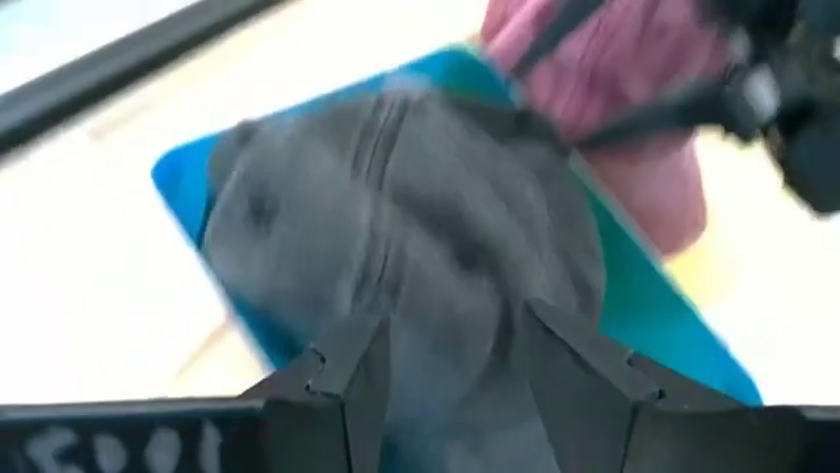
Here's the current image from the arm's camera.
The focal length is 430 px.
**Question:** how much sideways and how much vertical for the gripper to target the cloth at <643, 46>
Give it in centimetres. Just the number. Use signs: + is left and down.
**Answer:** (-10.1, -7.5)

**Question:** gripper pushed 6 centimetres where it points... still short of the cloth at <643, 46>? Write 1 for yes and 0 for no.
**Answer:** 1

